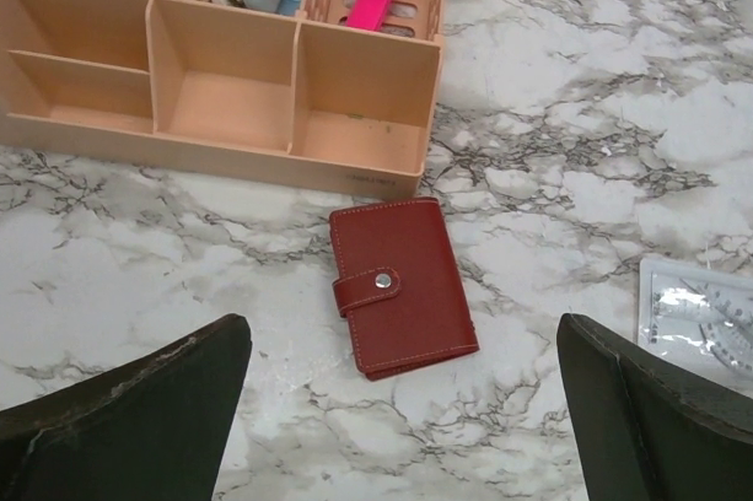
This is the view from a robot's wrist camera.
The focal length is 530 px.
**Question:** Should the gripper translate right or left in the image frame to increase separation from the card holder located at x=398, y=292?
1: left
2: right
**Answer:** 2

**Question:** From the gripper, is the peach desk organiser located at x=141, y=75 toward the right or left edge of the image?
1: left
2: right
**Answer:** 1

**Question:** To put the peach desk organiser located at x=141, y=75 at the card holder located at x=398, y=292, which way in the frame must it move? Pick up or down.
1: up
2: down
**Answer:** 2

